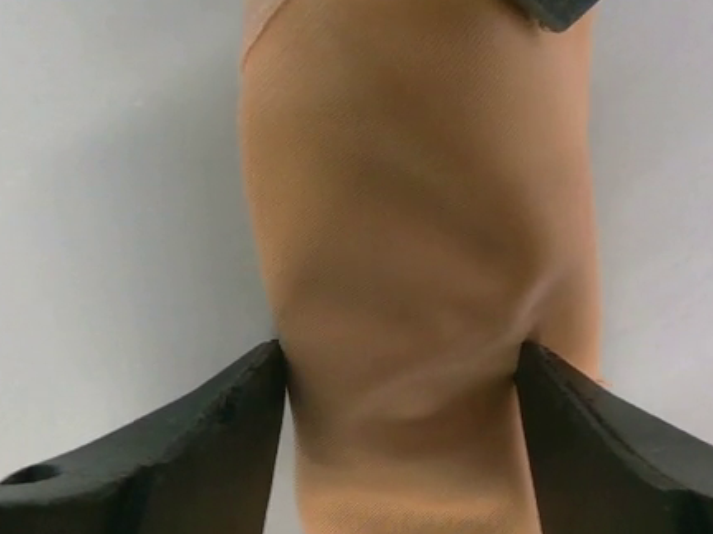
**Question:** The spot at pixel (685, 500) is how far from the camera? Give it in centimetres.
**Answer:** approximately 5.9 centimetres

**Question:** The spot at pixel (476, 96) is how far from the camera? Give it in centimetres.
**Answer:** approximately 11.8 centimetres

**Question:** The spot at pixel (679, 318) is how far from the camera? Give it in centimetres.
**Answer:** approximately 18.3 centimetres

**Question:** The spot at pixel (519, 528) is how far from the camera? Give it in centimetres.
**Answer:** approximately 14.4 centimetres

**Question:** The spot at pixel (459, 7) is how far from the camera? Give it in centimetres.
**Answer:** approximately 11.5 centimetres

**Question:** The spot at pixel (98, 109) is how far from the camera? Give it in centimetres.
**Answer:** approximately 13.9 centimetres

